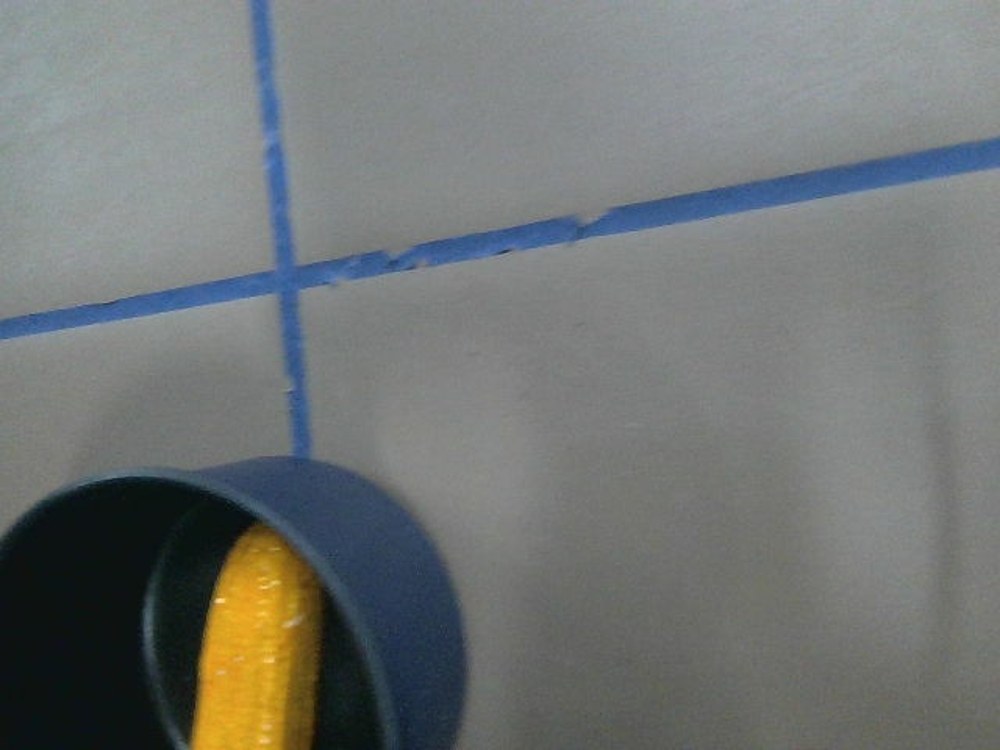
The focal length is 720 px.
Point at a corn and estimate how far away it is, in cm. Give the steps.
Location: (258, 667)
Opposite edges: (205, 634), (318, 646)
Size in the image = √((318 − 205)² + (646 − 634)²) = 114 px
True size ≈ 4.4 cm
Depth = focal length × true size / size in the image = 720 × 4.4 / 114 = 27.8 cm
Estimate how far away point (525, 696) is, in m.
0.289
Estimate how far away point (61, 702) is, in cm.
29.2
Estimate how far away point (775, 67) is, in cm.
25.8
